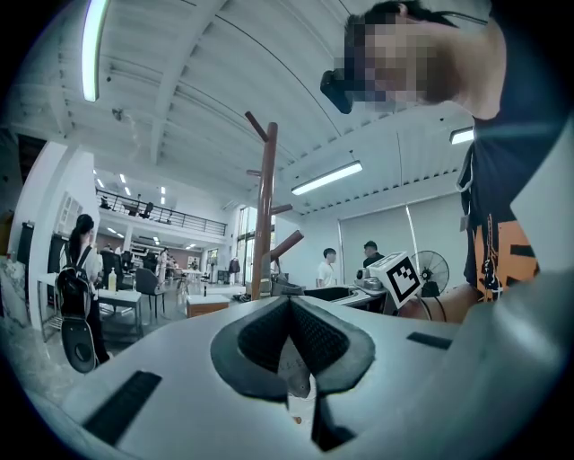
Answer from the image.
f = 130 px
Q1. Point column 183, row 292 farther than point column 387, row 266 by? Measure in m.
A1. Approximately 2.87 metres.

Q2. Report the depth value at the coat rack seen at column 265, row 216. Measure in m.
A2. Approximately 0.28 metres.

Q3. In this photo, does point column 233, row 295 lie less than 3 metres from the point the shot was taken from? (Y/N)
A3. N.

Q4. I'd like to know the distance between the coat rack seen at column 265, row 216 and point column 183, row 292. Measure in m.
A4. Approximately 4.38 metres.

